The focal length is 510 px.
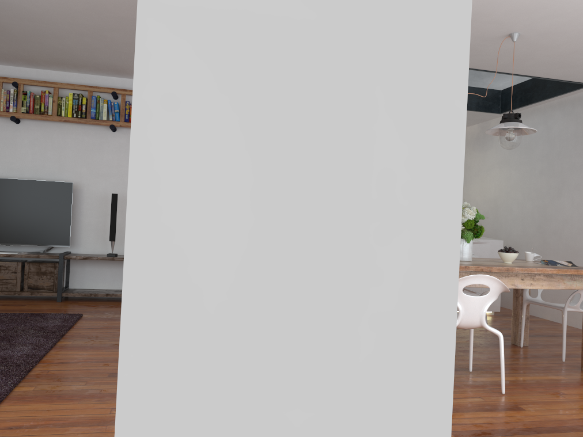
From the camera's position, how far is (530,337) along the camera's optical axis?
4744mm

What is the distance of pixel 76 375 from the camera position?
2.99m

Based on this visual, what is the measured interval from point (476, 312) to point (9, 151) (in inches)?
199

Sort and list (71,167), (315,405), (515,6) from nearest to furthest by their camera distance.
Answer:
1. (315,405)
2. (515,6)
3. (71,167)

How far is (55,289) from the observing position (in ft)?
17.8

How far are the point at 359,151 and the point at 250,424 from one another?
0.67 meters

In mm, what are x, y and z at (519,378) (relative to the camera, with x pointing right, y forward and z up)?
(1516, 3390, -1063)

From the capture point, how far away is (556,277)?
11.6ft

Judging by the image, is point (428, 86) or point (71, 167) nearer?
point (428, 86)

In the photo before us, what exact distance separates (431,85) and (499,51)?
360 cm

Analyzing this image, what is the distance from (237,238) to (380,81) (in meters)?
0.50

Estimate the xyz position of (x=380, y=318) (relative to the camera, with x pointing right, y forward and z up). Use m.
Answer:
(0.21, 1.22, -0.24)

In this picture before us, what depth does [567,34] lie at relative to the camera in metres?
3.92

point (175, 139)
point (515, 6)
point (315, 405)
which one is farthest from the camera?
point (515, 6)

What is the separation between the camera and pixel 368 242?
1.21m

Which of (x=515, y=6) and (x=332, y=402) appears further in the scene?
(x=515, y=6)

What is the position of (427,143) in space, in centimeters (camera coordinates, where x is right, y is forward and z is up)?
(33, 124, 18)

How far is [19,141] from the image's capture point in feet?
18.4

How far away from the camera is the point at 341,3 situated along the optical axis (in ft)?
3.91

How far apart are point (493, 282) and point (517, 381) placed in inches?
31.5

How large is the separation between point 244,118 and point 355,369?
64 cm

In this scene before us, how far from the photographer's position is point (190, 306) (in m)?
1.12
